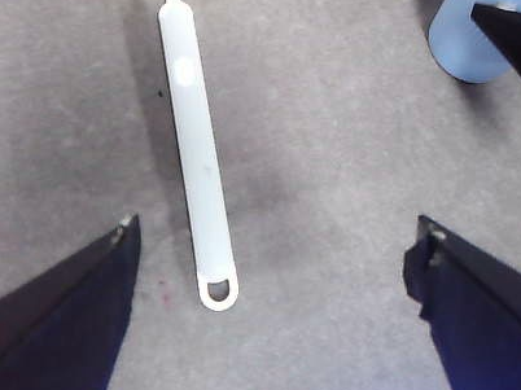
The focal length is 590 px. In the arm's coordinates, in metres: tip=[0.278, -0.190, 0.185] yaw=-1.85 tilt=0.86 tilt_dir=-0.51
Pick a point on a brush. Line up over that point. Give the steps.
Brush: pixel (187, 84)
Spot straight below the gripper: (187, 335)
Error right in the picture ≈ -0.011 m
Error up in the picture ≈ 0.123 m
Picture right, in the arm's axes = (cos(yaw), sin(yaw)) = (cos(-1.85), sin(-1.85)) = (-0.276, -0.961)
Picture up, in the arm's axes = (-sin(yaw), cos(yaw)) = (0.961, -0.276)
Move = error right × picture right + error up × picture up = -0.011 × (-0.276, -0.961) + 0.123 × (0.961, -0.276) = (0.121, -0.023) m
Target = tip + move = (0.278, -0.190) + (0.121, -0.023) = (0.399, -0.213) m
Distance to move = √(0.121² + (-0.023)²) = 0.123 m
Already lined up (within 0.02 m)? 0.123 ≥ 0.02, so no
